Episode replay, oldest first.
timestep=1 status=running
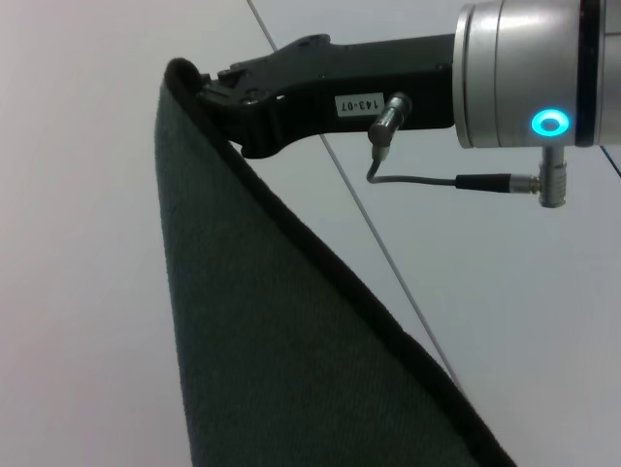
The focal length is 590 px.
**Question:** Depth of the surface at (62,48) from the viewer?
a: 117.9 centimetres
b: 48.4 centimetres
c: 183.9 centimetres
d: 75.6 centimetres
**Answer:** b: 48.4 centimetres

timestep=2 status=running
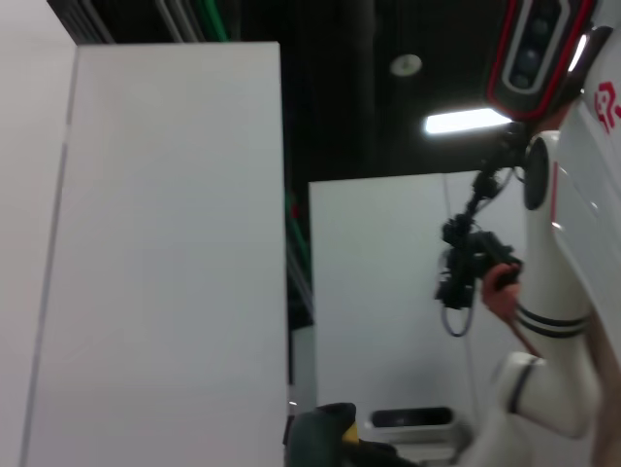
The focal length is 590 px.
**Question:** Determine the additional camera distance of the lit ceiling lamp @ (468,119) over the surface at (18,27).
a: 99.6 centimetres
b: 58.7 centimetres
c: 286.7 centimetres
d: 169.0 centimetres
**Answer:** c: 286.7 centimetres

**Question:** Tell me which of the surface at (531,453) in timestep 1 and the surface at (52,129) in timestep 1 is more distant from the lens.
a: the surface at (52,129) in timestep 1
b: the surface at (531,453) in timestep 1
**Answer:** b: the surface at (531,453) in timestep 1

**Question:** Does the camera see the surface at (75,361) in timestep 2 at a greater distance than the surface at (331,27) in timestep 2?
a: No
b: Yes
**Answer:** a: No

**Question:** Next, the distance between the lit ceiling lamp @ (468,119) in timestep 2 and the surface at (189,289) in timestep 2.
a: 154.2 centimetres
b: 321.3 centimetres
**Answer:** b: 321.3 centimetres

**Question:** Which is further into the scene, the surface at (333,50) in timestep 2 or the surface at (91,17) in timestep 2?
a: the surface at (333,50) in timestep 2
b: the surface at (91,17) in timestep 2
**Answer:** a: the surface at (333,50) in timestep 2

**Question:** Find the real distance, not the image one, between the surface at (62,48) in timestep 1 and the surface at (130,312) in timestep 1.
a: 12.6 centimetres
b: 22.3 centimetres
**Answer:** b: 22.3 centimetres

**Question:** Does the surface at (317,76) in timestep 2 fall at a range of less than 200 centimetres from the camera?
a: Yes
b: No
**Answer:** b: No

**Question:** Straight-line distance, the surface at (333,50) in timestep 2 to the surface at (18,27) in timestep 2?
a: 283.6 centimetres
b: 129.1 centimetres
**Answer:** a: 283.6 centimetres

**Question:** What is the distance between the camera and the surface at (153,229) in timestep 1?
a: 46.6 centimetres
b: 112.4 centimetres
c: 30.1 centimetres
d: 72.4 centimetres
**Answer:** a: 46.6 centimetres

